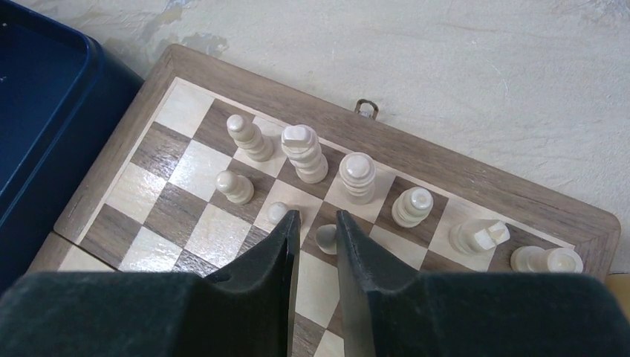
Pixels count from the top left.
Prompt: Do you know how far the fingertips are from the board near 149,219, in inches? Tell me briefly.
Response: The board near 149,219 sits 4.3in from the gripper's fingertips.

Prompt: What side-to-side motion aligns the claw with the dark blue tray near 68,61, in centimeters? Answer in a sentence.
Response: Taken left-right from the claw, the dark blue tray near 68,61 is located 20.0cm to the left.

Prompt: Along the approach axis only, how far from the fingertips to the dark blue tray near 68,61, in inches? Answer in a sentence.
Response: In the gripper's forward direction, the gap from the tips to the dark blue tray near 68,61 measures 6.0in.

